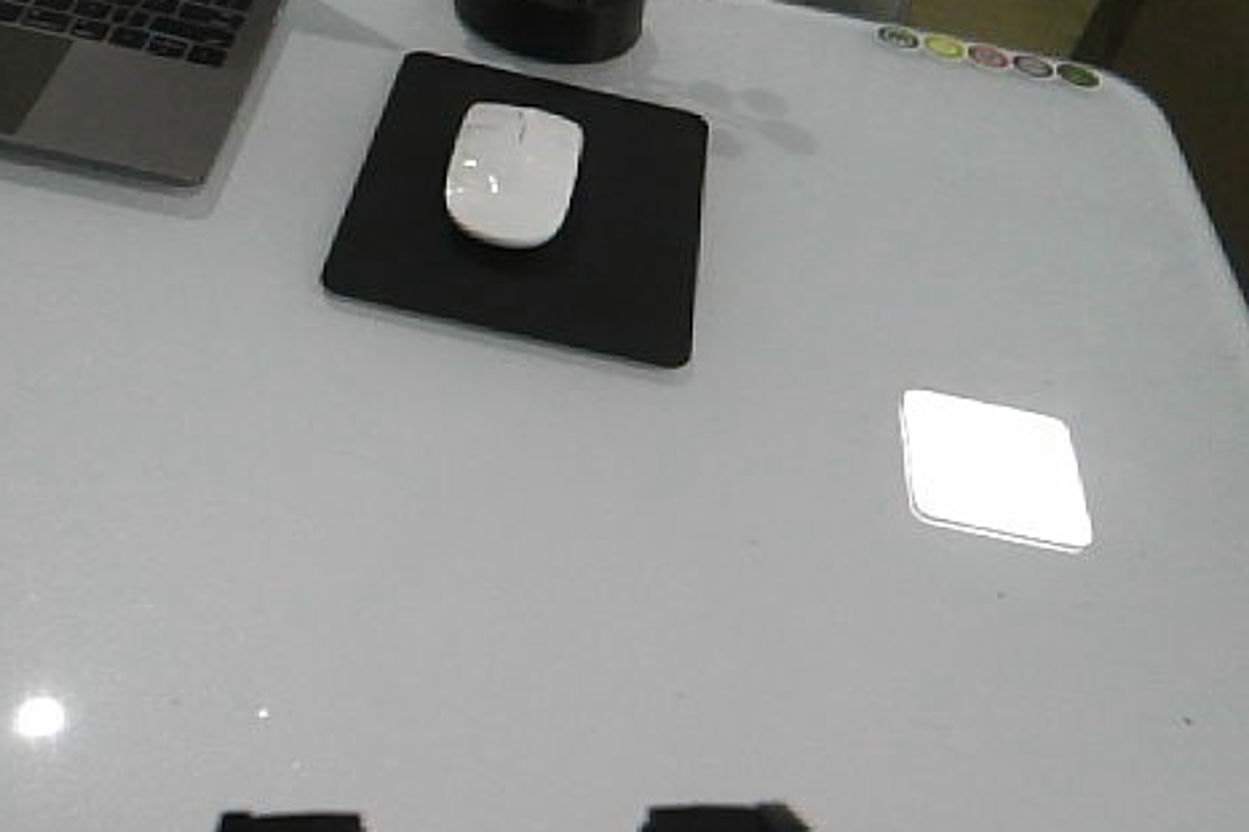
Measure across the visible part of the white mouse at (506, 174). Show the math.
Real size: about 5.8 cm
Endpoints: (449, 160), (571, 191)
Apparent size = sqrt((571 - 449)^2 + (191 - 160)^2) = 126 px
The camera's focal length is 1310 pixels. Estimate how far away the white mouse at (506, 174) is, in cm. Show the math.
Depth = focal length * real size / apparent size = 1310 * 5.8 / 126 = 60.3 cm
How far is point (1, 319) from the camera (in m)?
0.52
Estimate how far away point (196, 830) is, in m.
0.40
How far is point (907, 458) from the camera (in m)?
0.56
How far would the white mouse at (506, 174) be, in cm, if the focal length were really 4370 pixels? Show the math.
Depth = focal length * real size / apparent size = 4370 * 5.8 / 126 = 201.2 cm
